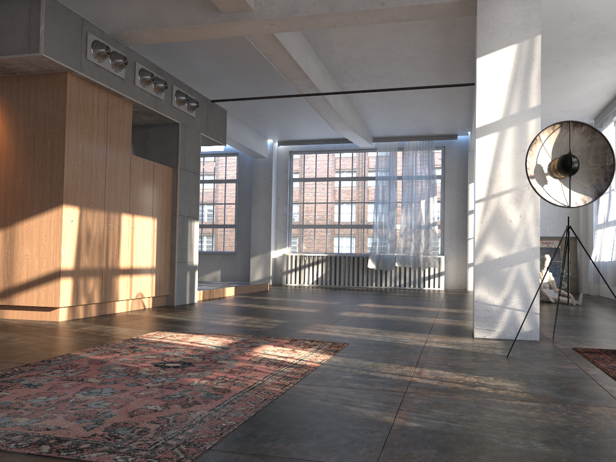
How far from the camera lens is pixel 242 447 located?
203 centimetres

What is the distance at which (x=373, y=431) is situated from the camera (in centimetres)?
224

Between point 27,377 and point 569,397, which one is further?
point 27,377

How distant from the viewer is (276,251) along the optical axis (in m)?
15.0

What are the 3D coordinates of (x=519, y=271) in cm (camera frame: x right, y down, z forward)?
(177, 27, 500)

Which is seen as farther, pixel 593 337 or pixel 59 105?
pixel 59 105

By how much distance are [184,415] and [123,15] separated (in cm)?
551

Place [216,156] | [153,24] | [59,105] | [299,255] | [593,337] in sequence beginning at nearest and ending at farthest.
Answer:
[593,337] → [59,105] → [153,24] → [299,255] → [216,156]

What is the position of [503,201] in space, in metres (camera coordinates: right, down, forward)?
(1.64, -0.39, 5.06)

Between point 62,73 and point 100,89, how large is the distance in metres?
0.55

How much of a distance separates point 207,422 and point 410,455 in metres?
0.90

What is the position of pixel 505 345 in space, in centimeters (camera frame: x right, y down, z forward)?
(151, 89, 462)

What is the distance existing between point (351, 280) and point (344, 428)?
1182 cm

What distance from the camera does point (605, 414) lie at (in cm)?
256

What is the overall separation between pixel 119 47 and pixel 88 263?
2.65m

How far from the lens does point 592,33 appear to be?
753cm

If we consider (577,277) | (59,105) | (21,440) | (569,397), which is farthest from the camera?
(577,277)

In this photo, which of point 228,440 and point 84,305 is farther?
point 84,305

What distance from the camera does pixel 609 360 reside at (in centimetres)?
396

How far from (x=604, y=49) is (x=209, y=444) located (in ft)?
27.7

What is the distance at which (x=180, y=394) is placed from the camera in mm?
2761

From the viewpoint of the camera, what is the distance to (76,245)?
19.5ft

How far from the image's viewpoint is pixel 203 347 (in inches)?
163
